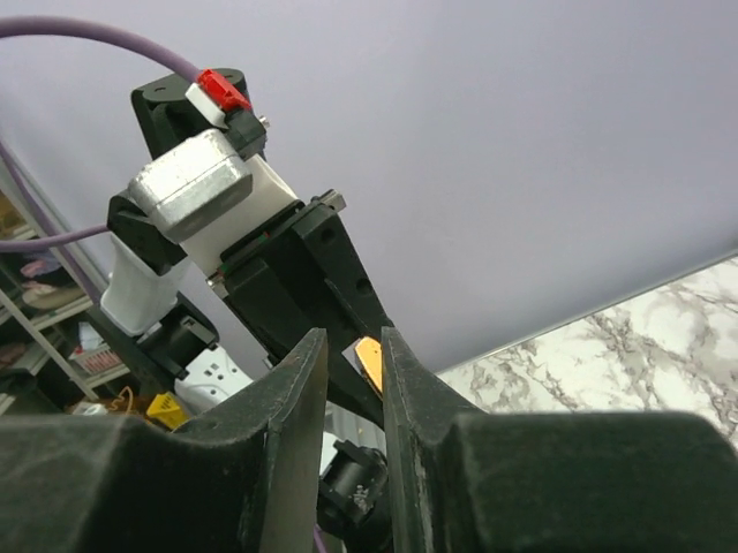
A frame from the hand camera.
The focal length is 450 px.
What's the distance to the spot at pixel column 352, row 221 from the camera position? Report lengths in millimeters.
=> 684 millimeters, roughly.
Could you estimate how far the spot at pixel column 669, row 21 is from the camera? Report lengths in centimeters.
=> Roughly 62.0 centimeters.
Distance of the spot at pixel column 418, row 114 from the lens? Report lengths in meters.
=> Close to 0.629 meters.
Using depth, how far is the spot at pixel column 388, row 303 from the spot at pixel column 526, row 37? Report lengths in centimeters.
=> About 43.5 centimeters.
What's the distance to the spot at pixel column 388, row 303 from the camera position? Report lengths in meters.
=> It's roughly 0.753 meters from the lens.
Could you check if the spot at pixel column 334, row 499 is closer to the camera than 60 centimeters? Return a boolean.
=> True
